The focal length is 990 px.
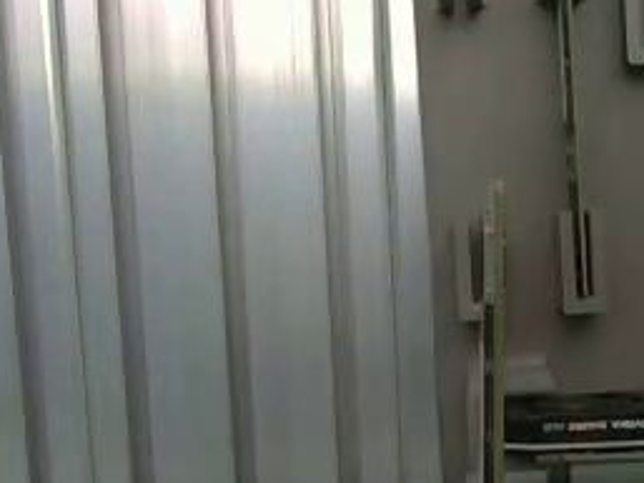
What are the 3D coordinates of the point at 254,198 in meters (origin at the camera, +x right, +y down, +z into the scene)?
(-0.024, -0.015, 0.371)

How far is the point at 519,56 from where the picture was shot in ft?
1.14

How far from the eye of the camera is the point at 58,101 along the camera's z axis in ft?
1.25

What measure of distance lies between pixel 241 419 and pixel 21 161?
12.5 cm

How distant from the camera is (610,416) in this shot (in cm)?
28.1

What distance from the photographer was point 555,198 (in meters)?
0.35

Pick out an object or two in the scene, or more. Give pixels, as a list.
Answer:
- stick (497, 366)

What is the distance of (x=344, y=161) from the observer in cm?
36.7

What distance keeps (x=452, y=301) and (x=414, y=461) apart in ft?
0.21

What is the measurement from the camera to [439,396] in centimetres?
36.1

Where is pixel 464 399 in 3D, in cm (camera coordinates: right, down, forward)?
(5.3, 5.8, 35.9)

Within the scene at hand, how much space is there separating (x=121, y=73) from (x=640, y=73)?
7.37 inches

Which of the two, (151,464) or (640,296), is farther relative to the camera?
(151,464)

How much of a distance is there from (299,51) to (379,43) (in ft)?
0.10

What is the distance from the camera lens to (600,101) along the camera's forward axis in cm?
34.4

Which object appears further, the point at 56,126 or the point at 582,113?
the point at 56,126

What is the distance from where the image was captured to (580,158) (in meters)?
0.34
